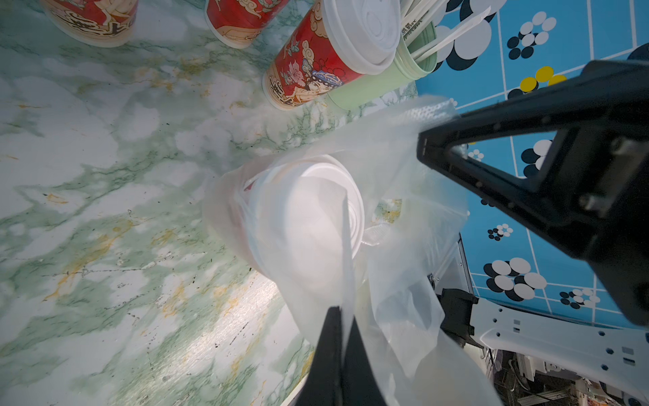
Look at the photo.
- the straw cup at (379, 84) sideways distance from gripper: 6.9 cm to the right
- fingertip plane to the straw cup at (379, 84): 31.9 cm
- wrist frame vert delta from the gripper's centerline to the straw cup at (379, 84): 6.7 cm up
